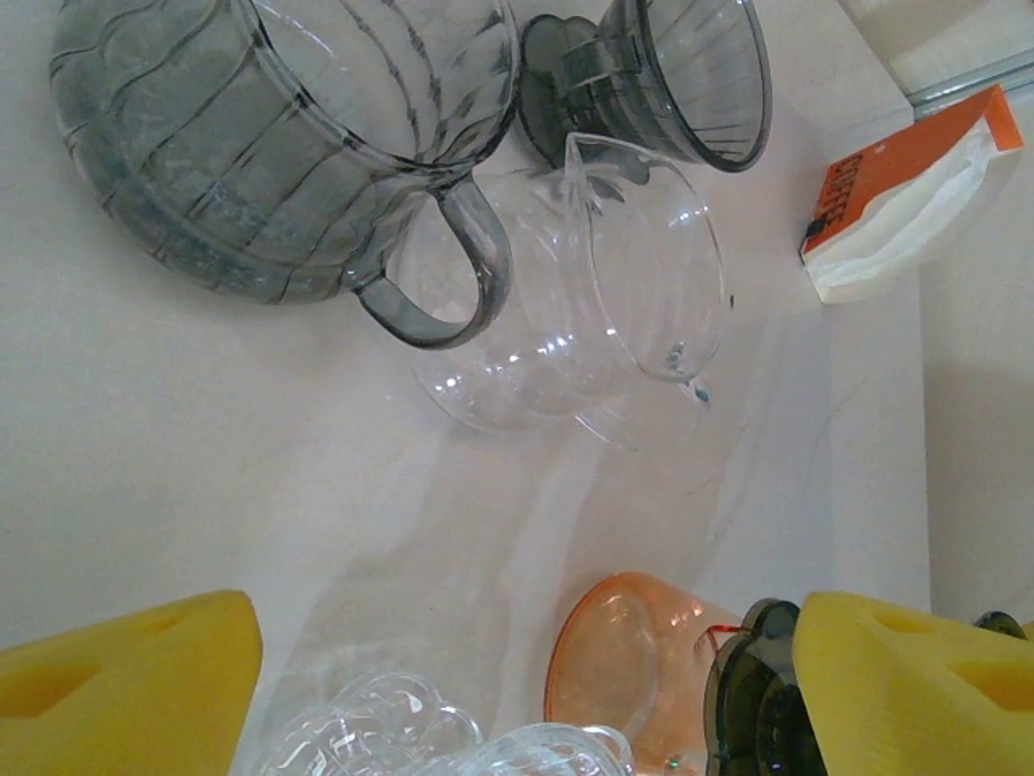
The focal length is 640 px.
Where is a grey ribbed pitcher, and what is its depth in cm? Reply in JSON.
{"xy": [267, 141], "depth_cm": 14.0}
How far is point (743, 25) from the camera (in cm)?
29.7
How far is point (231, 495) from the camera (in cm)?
20.1
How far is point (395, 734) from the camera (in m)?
0.23
